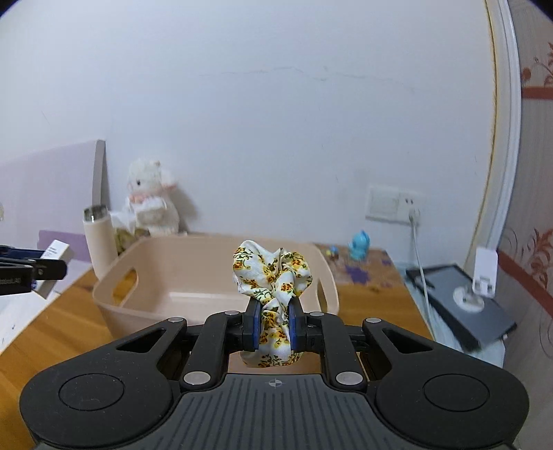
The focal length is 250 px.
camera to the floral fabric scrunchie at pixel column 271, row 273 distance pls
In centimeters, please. Estimated at 13.9 centimeters.
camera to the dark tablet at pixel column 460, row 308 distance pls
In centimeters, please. Estimated at 48.8 centimeters.
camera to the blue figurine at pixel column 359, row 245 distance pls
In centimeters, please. Estimated at 60.7 centimeters.
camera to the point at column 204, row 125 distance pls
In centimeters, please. Estimated at 59.9 centimeters.
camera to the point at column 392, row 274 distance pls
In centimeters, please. Estimated at 56.7 centimeters.
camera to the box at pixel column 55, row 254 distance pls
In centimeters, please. Estimated at 17.3 centimeters.
